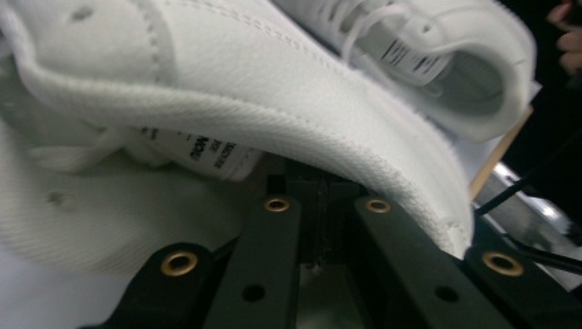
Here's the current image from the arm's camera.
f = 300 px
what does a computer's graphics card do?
it renders the images and video that get shown on the screen.
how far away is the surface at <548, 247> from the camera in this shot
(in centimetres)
137.3 cm
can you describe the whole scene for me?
a black gripper with brass-coloured rings is right up close to some white shoes with laces and printed labels inside. in the background there's a dark cable and what looks like part of someone's hand at the upper right.
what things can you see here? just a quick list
white shoes, black gripper, dark cable, part of a hand
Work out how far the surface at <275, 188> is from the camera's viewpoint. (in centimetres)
9.3 cm
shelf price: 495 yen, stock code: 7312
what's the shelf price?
the shelf price is 495 yen.
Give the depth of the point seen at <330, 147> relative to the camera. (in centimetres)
8.5 cm
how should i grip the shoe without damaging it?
gently, by the padded collar edge
